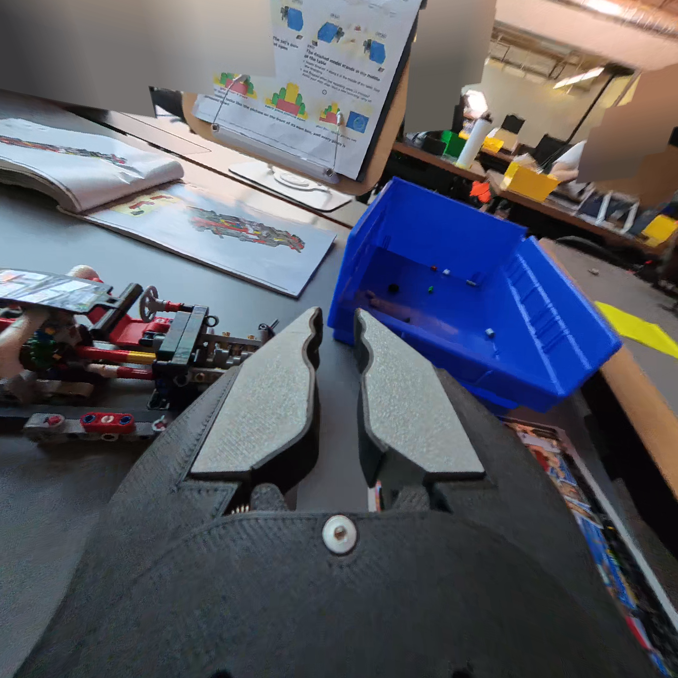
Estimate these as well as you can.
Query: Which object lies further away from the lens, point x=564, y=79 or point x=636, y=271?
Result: point x=564, y=79
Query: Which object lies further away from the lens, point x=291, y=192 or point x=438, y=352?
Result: point x=291, y=192
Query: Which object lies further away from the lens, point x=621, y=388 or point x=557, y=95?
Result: point x=557, y=95
